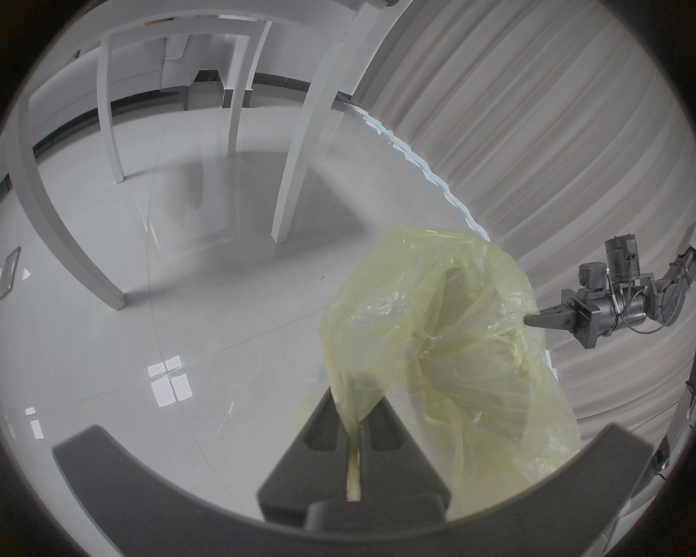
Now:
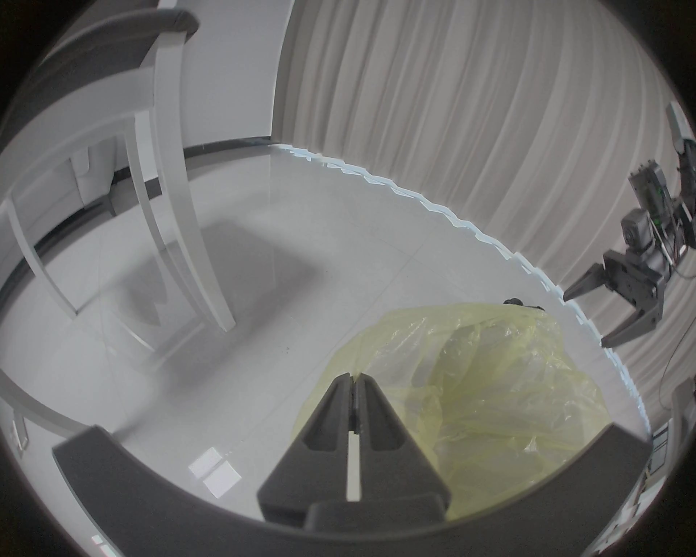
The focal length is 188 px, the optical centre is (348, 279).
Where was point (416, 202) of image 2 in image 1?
[460, 214]
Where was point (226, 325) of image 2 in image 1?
[278, 237]
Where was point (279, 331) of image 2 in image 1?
[319, 261]
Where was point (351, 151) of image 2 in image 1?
[421, 143]
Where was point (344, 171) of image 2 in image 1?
[406, 157]
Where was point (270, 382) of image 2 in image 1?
[299, 297]
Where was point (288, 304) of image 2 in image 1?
[332, 244]
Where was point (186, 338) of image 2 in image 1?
[236, 234]
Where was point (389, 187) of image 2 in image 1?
[442, 190]
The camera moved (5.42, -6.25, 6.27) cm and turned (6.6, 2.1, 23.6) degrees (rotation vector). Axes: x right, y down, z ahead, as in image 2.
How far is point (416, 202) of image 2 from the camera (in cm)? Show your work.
Match in image 1: (460, 214)
Lens distortion: too large to triangulate
Depth by eye ≈ 108.1 cm
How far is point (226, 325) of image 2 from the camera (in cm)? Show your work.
Match in image 1: (278, 237)
Lens distortion: too large to triangulate
Depth by eye ≈ 30.4 cm
